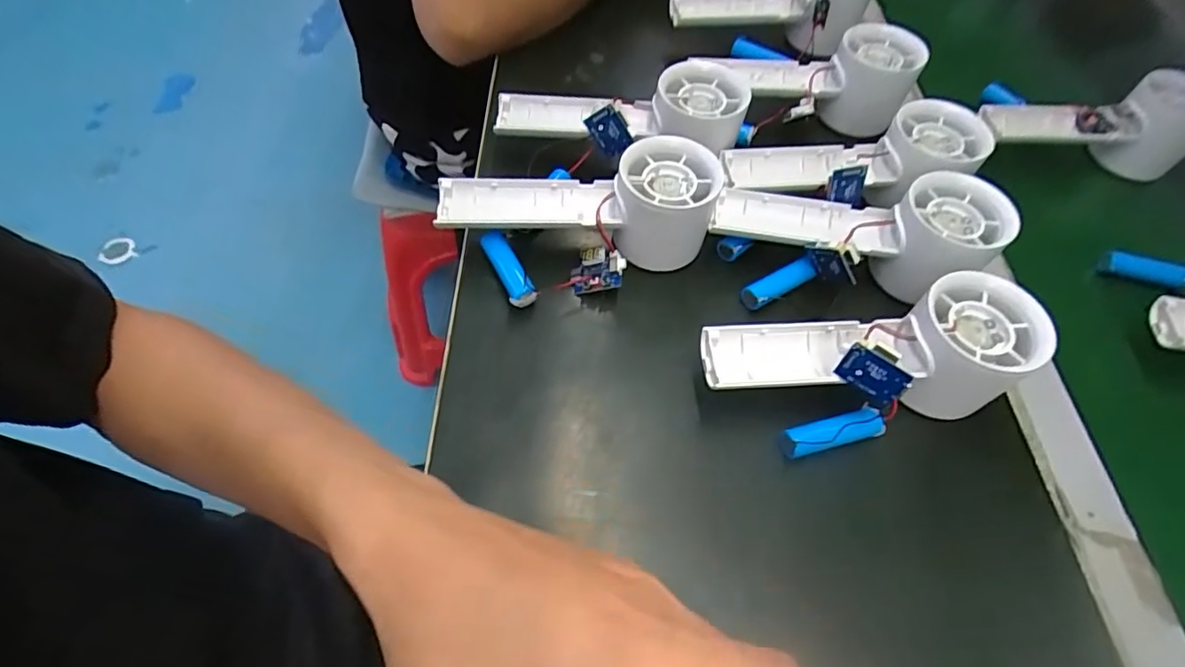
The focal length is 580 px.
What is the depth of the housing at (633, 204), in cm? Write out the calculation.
Edges: (441, 180), (705, 236)
True size: about 15.9 cm
Size in the image = sqrt((705 - 441)^2 + (236 - 180)^2) = 270 px
Depth = focal length * true size / size in the image = 580 * 15.9 / 270 = 34.2 cm
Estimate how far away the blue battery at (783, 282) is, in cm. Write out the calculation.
Edges: (741, 302), (814, 264)
True size: about 4.9 cm
Size in the image = sqrt((814 - 741)^2 + (302 - 264)^2) = 82 px
Depth = focal length * true size / size in the image = 580 * 4.9 / 82 = 34.7 cm
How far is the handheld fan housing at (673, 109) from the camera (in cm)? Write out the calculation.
Edges: (498, 95), (745, 116)
True size: about 15.9 cm
Size in the image = sqrt((745 - 498)^2 + (116 - 95)^2) = 248 px
Depth = focal length * true size / size in the image = 580 * 15.9 / 248 = 37.2 cm
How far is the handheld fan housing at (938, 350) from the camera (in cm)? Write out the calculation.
Edges: (709, 388), (1048, 314)
True size: about 17.6 cm
Size in the image = sqrt((1048 - 709)^2 + (388 - 314)^2) = 347 px
Depth = focal length * true size / size in the image = 580 * 17.6 / 347 = 29.4 cm
